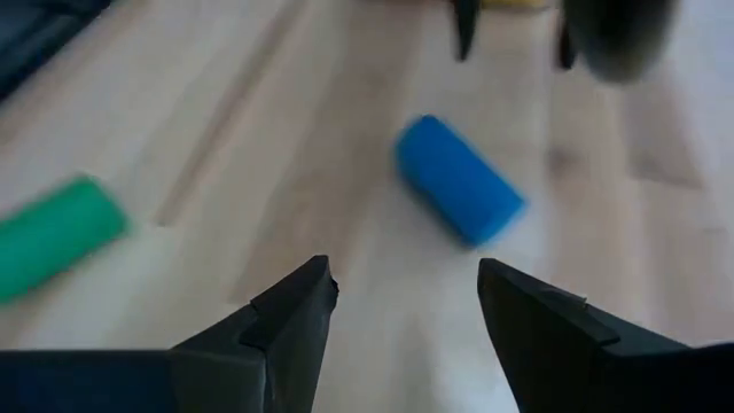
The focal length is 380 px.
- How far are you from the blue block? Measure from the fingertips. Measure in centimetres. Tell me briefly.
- Estimated at 7.7 centimetres.
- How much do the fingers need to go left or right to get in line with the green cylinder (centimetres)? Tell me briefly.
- It's 14.3 centimetres to the left.
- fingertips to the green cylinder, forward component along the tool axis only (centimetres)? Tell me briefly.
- The green cylinder: 5.0 centimetres.
